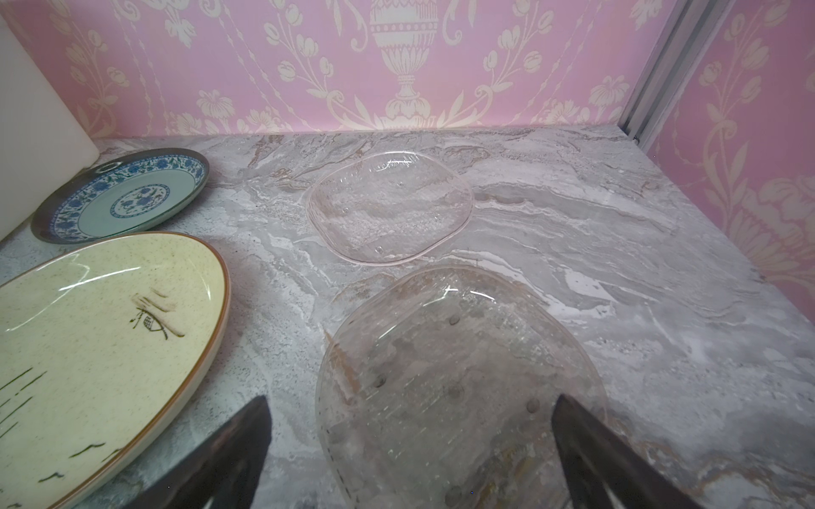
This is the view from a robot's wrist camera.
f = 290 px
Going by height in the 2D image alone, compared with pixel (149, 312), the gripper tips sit lower.
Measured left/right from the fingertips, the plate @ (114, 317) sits 21.7 centimetres left.
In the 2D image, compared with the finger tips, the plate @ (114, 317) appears higher.
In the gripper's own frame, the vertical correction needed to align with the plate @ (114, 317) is 4.7 centimetres down.
